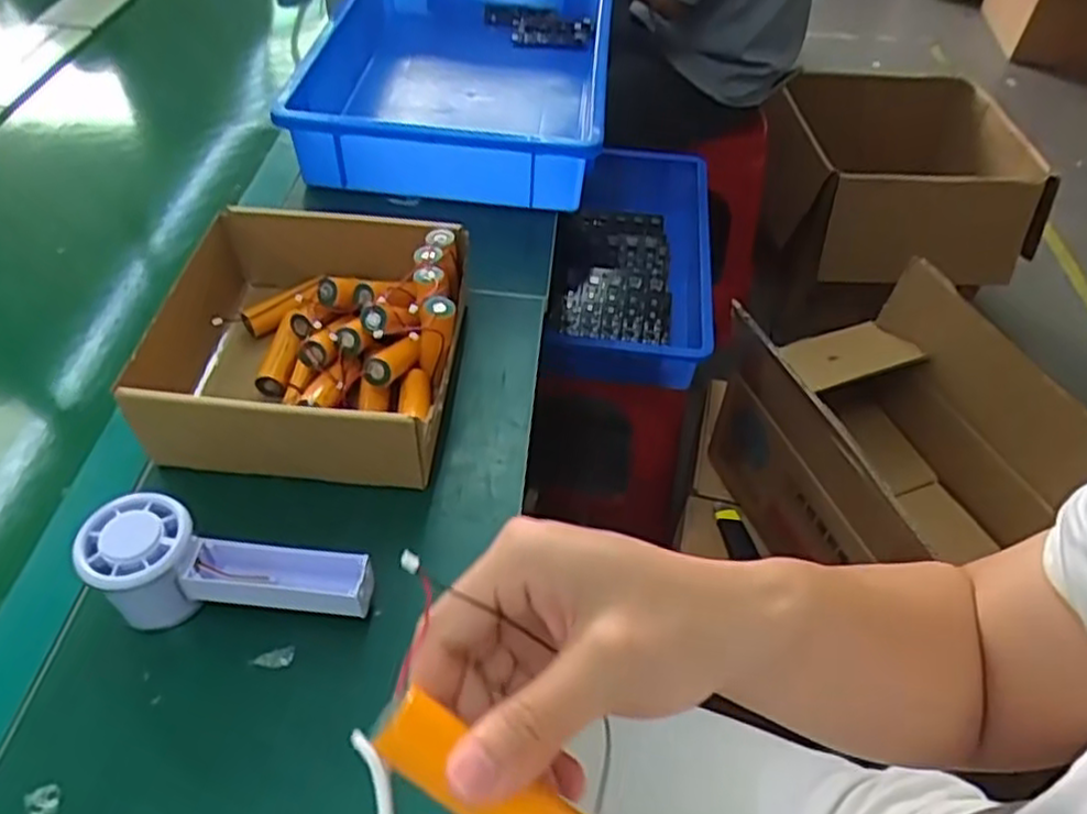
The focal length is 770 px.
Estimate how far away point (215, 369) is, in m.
0.50
